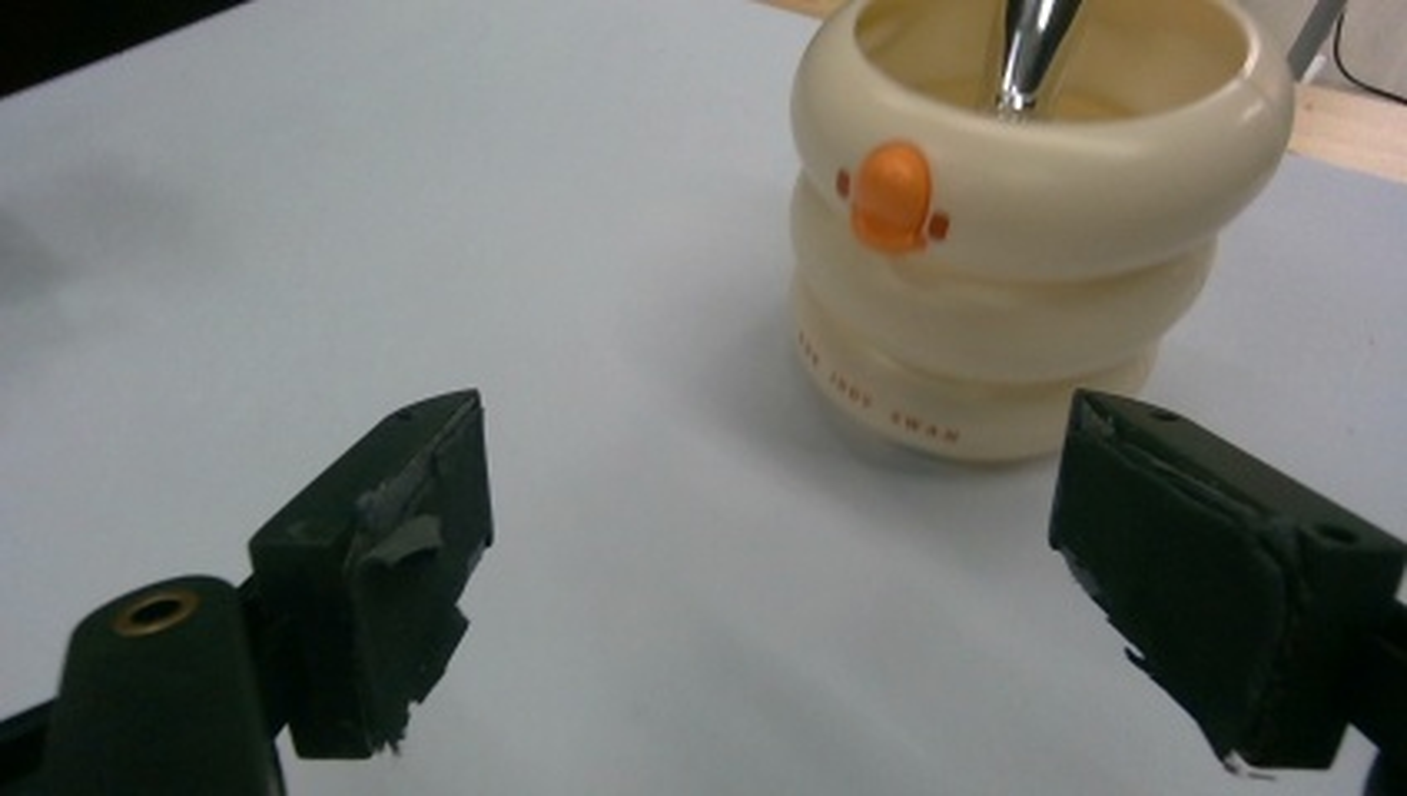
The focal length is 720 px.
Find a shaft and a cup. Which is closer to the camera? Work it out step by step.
Shaft: at (1033, 51), depth ≈ 17.6 cm
Cup: at (1017, 250), depth ≈ 13.8 cm
Depths: 13.8 < 17.6
Closer: cup
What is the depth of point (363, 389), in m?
0.243
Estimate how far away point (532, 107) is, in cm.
34.7
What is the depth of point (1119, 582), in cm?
8.2
